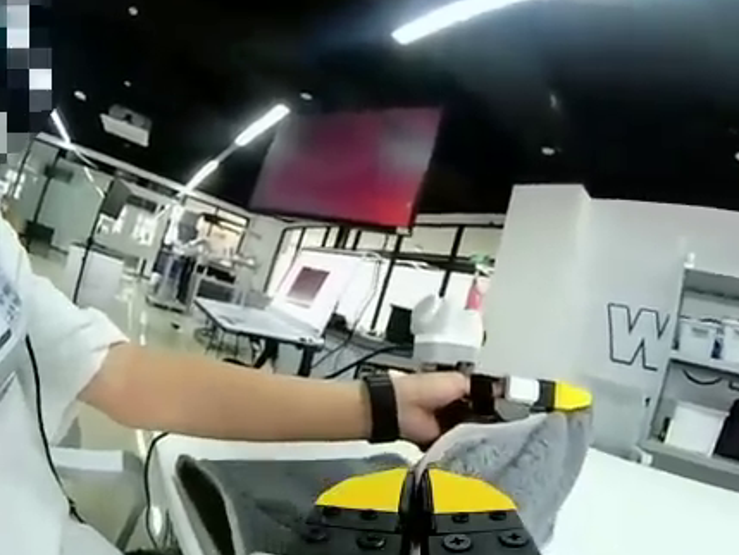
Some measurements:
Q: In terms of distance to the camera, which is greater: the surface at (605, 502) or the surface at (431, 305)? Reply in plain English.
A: Of the surface at (605, 502) and the surface at (431, 305), the one with the larger depth is the surface at (605, 502).
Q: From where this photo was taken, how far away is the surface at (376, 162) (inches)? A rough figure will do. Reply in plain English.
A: The surface at (376, 162) is at a depth of 36 inches.
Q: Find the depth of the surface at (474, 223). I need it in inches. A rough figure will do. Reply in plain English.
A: The distance from the camera to the surface at (474, 223) comes out to 171 inches.
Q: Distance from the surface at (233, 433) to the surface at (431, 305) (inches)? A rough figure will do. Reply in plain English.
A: The straight-line distance between the surface at (431, 305) and the surface at (233, 433) is 9 inches.
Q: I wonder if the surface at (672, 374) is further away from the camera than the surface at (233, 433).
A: Yes
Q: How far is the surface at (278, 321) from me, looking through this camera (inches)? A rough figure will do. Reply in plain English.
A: The distance from the camera to the surface at (278, 321) comes out to 39 inches.
